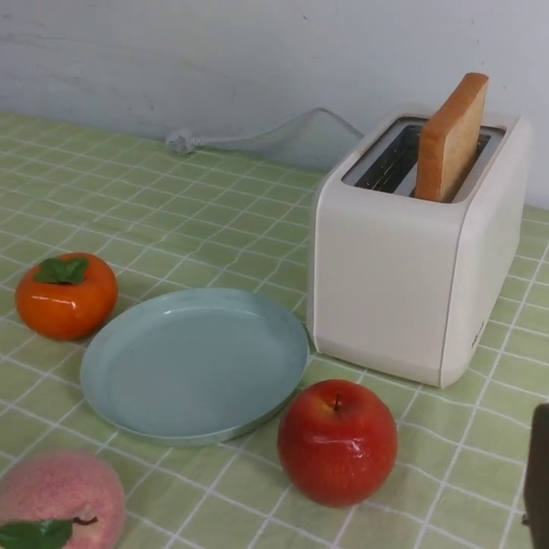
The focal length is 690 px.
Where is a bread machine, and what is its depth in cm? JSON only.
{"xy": [422, 252], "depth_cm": 47.4}
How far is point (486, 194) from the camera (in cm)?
48.7
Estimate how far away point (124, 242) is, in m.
0.782
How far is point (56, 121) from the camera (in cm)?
113.0
